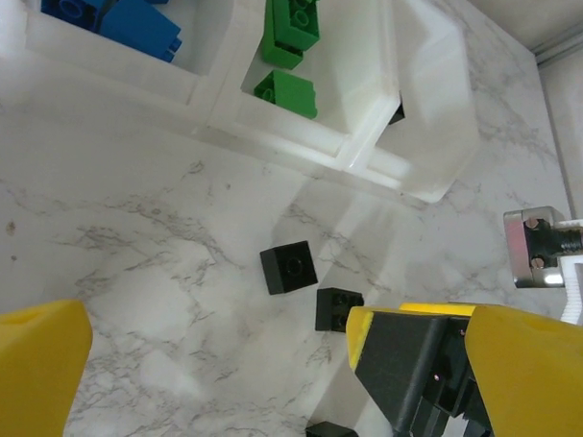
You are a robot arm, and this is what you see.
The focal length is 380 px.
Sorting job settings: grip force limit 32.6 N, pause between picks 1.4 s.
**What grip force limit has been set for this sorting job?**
32.6 N

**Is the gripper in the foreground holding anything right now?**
No, nothing can be seen held between its yellow fingers.

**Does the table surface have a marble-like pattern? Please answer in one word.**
Yes.

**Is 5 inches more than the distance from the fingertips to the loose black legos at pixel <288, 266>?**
No.

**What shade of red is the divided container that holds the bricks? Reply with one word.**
White.

